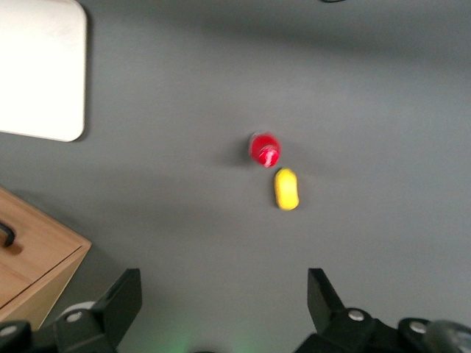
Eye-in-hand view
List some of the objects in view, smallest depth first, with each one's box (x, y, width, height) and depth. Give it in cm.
- red bottle: [249, 132, 32, 36]; 42.0 cm
- wooden drawer box: [0, 188, 91, 141]; 53.0 cm
- white tray: [0, 0, 87, 141]; 53.5 cm
- yellow block: [275, 168, 25, 42]; 55.5 cm

